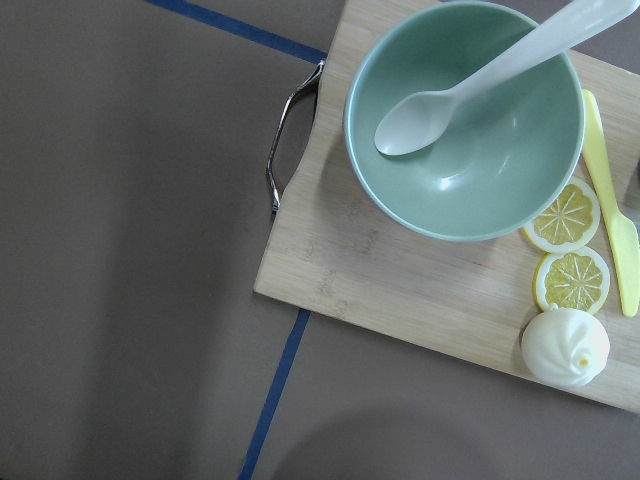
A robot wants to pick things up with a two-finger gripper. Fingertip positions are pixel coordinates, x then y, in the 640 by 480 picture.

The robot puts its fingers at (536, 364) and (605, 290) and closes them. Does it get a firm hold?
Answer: No

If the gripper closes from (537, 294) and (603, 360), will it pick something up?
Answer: Yes

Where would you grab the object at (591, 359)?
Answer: [[526, 388], [586, 296]]

